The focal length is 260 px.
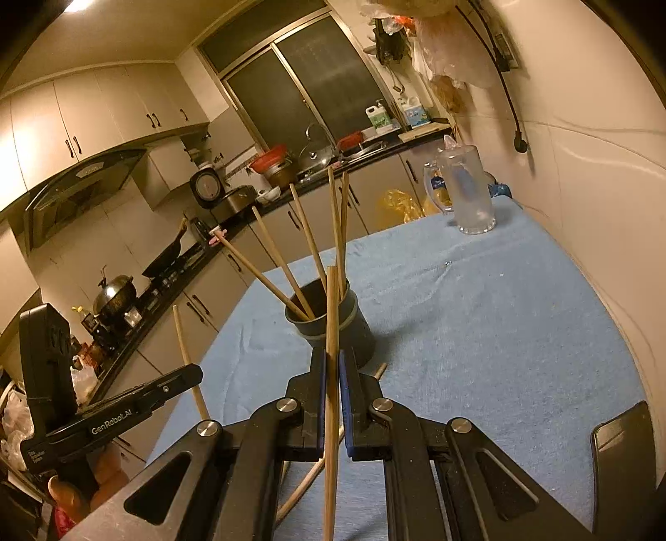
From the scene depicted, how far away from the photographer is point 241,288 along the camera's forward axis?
148.8 cm

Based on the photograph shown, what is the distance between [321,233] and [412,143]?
80.1cm

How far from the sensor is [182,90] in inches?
55.87

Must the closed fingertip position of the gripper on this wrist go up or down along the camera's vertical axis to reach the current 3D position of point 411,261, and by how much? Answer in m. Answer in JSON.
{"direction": "up", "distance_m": 0.083}

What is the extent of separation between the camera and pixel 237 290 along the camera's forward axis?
4.771ft

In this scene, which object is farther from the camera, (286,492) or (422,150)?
(422,150)

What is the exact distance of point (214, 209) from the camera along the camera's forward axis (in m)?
1.64

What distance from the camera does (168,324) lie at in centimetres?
98.9

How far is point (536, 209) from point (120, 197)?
2.20 meters

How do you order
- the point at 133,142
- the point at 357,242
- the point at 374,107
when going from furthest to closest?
1. the point at 374,107
2. the point at 133,142
3. the point at 357,242

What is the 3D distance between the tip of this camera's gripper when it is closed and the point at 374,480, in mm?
156

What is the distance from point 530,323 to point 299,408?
27.9cm

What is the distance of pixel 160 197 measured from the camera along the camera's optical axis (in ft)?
4.68

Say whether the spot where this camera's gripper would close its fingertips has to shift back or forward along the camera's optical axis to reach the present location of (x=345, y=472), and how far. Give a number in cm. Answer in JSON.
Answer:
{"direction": "forward", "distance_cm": 7.3}

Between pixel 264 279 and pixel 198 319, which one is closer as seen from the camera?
pixel 264 279

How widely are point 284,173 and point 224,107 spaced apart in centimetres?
87.7

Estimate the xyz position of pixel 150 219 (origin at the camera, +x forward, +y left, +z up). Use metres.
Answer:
(1.478, 1.287, 0.489)

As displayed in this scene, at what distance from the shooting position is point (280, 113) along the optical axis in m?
1.70

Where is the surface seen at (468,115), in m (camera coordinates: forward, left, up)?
(0.713, -0.540, 0.668)

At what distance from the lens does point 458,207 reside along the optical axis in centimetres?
40.4

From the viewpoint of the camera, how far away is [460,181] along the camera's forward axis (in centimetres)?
36.3

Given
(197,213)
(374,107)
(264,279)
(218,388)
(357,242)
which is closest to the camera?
(264,279)

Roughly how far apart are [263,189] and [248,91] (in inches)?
36.11

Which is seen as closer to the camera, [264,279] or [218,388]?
[264,279]

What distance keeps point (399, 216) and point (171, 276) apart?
1.25 m

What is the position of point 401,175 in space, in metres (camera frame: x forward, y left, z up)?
(1.290, -0.404, 0.625)

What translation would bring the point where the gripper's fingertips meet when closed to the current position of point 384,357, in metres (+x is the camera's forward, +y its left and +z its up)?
(0.172, -0.068, -0.050)
